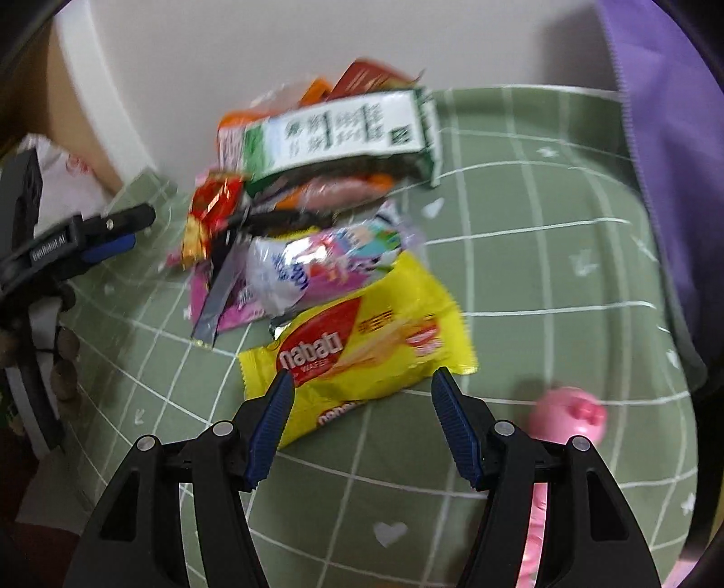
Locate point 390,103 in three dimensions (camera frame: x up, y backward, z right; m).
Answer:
(0.140, -0.158, 0.019)

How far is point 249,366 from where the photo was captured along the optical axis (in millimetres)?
146

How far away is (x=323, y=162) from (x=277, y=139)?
4.4 centimetres

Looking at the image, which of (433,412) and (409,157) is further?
(409,157)

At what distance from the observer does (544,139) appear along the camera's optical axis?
0.150m

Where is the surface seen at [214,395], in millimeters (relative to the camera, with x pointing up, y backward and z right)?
(-57, -151, -92)

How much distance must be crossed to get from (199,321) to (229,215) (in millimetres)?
78

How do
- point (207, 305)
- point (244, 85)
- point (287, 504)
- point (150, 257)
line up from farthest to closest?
point (150, 257), point (244, 85), point (207, 305), point (287, 504)

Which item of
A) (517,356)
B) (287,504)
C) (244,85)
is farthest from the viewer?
(244,85)

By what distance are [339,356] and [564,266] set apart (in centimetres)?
12.9

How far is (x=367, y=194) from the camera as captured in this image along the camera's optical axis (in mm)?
189

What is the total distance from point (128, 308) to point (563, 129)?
0.444 metres

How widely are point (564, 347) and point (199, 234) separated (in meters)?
0.252

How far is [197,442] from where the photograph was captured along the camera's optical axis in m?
0.064

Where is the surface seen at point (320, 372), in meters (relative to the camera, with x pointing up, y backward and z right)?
(-0.033, -0.132, -0.020)

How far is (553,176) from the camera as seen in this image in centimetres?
13.1

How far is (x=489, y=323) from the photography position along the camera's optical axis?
5.59 inches

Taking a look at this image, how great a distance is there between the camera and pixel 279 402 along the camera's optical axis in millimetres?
93

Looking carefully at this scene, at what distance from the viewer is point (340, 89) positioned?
16.1cm

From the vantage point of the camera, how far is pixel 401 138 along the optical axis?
159 millimetres

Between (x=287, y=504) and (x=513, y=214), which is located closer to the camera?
(x=287, y=504)

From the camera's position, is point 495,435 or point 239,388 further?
point 239,388

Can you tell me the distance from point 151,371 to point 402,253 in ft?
0.680
